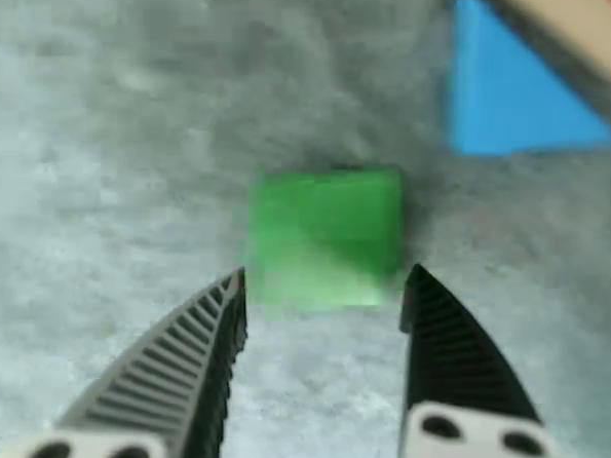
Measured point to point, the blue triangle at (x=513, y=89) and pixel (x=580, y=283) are 6.6 centimeters apart.
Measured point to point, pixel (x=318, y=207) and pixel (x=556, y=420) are 11.1 centimeters apart.
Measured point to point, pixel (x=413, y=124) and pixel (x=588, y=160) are 4.5 centimeters apart.
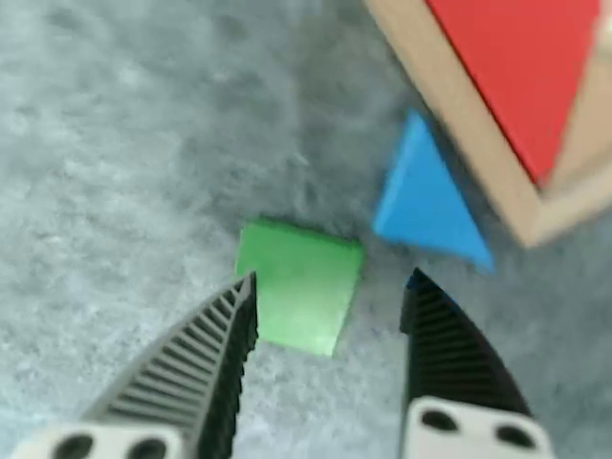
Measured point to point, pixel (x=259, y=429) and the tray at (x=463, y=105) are 12.7 centimeters apart.
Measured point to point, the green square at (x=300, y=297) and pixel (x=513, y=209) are 6.4 centimeters apart.
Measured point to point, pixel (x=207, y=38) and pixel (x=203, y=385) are 8.1 centimeters apart.
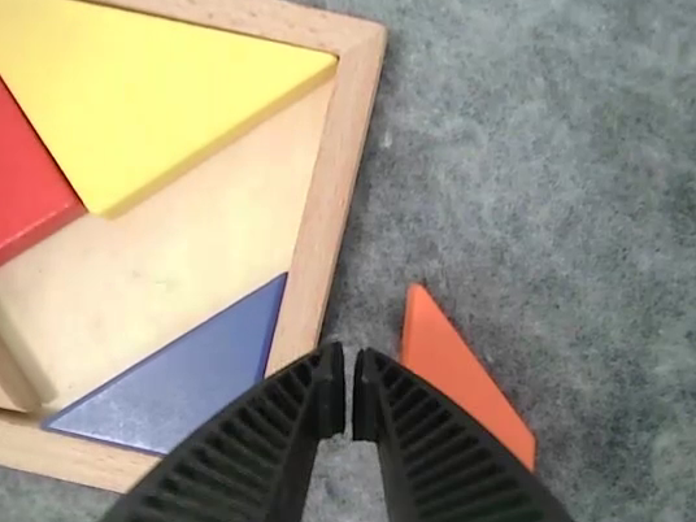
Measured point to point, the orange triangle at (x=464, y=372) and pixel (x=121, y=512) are 8.2 centimeters apart.
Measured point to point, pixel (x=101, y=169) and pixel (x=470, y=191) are 9.1 centimeters apart.
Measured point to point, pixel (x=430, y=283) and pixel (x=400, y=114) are 4.4 centimeters apart.
